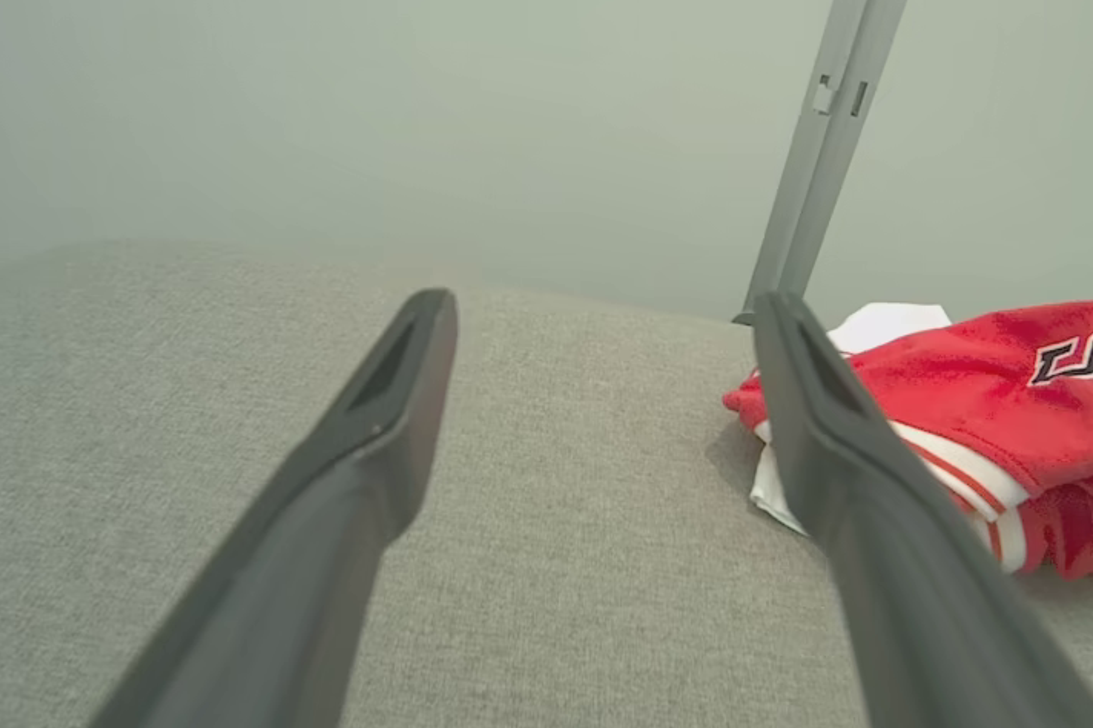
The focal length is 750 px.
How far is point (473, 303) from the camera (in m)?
0.475
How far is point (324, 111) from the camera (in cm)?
76.2
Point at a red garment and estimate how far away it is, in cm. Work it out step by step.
Location: (1013, 393)
Edges: (994, 314), (1035, 566)
Apparent size = sqrt((1035 - 994)^2 + (566 - 314)^2) = 255 px
Real size ≈ 11.0 cm
Distance from the camera = focal length * real size / apparent size = 750 * 11.0 / 255 = 32.4 cm
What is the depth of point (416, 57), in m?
0.738
